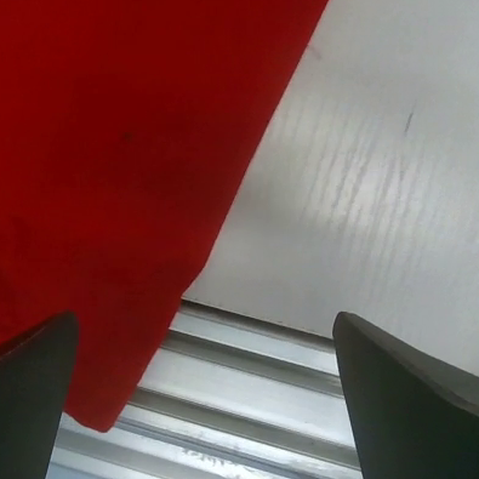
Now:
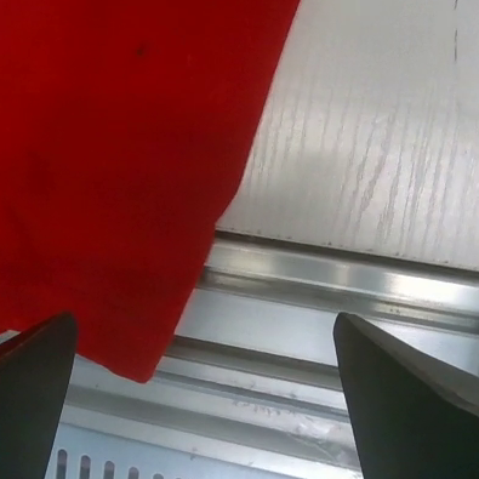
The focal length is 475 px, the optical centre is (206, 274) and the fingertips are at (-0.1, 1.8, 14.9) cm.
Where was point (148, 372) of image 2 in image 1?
[110, 420]
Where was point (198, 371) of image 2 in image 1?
[154, 420]
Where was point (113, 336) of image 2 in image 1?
[79, 385]
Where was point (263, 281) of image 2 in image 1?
[219, 348]
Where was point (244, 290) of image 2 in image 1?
[202, 354]
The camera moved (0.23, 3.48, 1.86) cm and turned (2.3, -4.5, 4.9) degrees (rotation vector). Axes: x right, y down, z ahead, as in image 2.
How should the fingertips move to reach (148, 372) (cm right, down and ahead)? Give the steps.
Match in image 1: (110, 420)
Lens distortion: small
Corrected for the turn = (110, 420) rotated by (-2.3, 4.5, -4.9) degrees = (161, 445)
Shift in y = 445 - 372 = 73 px
Pixels from centre = 445 - 274 = 171 px
Depth = (focal length × move down - pixels from centre × move ahead) / shift = (475 × 3.48 - 171 × 1.86) / 73 = (1653 - 318.06) / 73 = 1334.94 / 73 = 18.3 cm
Right of the camera = (x - centre x) × depth / focal length = (148 - 206) × 18.3 / 475 = -2.2 cm
Down from the camera = (y - centre y) × depth / focal length = (372 - 274) × 18.3 / 475 = 3.8 cm
From the fingertips = (right, down, depth) - fingertips = (-2.2, 3.8, 18.3) - (-0.1, 1.8, 14.9) = (-2.1, 2.0, 3.4) cm
Between the fingers? no
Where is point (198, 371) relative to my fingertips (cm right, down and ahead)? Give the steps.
Match in image 1: (154, 420)
Lens distortion: small
Corrected for the turn = (154, 420) rotated by (-2.3, 4.5, -4.9) degrees = (205, 443)
Shift in y = 443 - 371 = 72 px
Pixels from centre = 443 - 274 = 169 px
Depth = (focal length × move down - pixels from centre × move ahead) / shift = (475 × 3.48 - 169 × 1.86) / 72 = (1653 - 314.34) / 72 = 1338.66 / 72 = 18.6 cm
Right of the camera = (x - centre x) × depth / focal length = (198 - 206) × 18.6 / 475 = -0.3 cm
Down from the camera = (y - centre y) × depth / focal length = (371 - 274) × 18.6 / 475 = 3.8 cm
From the fingertips = (right, down, depth) - fingertips = (-0.3, 3.8, 18.6) - (-0.1, 1.8, 14.9) = (-0.2, 2.0, 3.7) cm
Between the fingers? no
